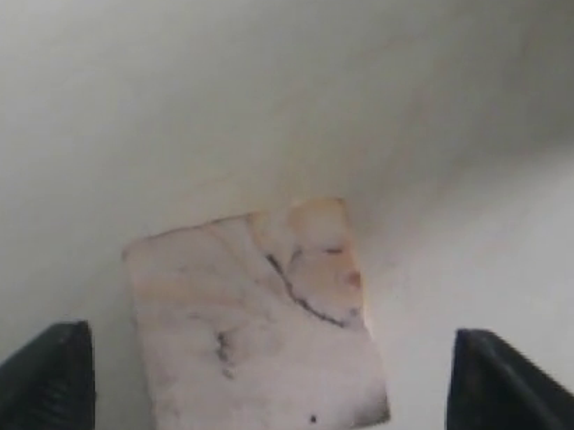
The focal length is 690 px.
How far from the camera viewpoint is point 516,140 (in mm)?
158

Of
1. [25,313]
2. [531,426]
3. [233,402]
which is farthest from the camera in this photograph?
[25,313]

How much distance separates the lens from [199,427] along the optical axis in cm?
11.6

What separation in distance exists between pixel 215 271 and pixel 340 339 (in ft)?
0.078

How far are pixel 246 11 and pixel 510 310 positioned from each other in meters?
0.091

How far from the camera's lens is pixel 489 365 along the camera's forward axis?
0.103m

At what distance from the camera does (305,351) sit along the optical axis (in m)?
0.116

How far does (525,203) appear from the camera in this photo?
0.516ft

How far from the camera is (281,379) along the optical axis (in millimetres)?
116

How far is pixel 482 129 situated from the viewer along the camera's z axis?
15.8cm

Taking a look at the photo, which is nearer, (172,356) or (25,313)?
(172,356)

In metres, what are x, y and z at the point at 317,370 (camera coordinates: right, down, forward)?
(0.005, 0.026, 0.116)

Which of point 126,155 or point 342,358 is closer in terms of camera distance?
point 342,358

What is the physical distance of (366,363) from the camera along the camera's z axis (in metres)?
0.116

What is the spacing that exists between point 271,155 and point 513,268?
6.0cm

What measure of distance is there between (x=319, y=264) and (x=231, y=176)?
0.048 m

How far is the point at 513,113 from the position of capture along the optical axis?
0.520 ft

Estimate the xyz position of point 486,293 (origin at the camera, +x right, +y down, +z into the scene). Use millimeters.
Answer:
(45, 18, 156)

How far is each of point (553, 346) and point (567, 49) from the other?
6.7 cm

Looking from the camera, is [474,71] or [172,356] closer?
[172,356]

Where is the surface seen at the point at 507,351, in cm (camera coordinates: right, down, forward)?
(3.4, 2.1, 11.0)

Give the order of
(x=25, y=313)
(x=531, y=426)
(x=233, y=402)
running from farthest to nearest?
(x=25, y=313)
(x=233, y=402)
(x=531, y=426)

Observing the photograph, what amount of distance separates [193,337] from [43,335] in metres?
0.024
